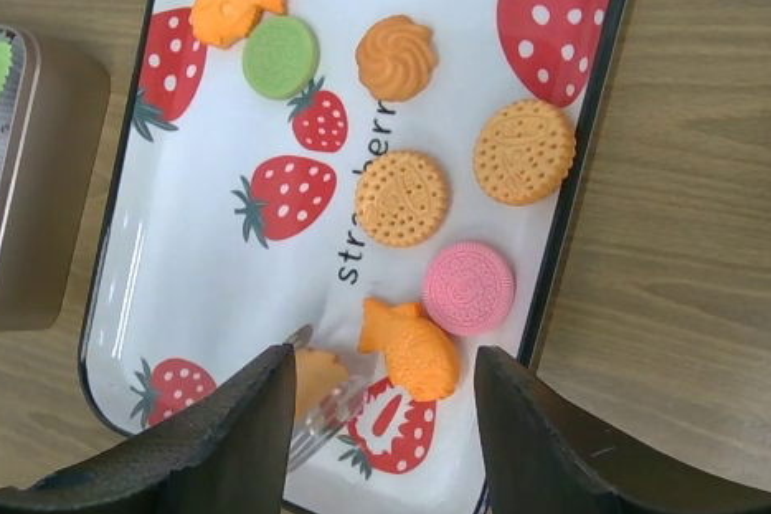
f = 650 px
[request] Would the gripper's fingertips stop short of the pink disc at x=468, y=290 on a forward move of 8 centimetres?
Options: Yes | No
[reply] Yes
[request] To be centred horizontally in the shot, must the shallow rectangular box at x=61, y=108 move to the right or to the left?
Options: left | right
[reply] right
[request] Would you say the green disc at x=281, y=55 is to the left of my fingertips?
Options: No | Yes
[reply] Yes
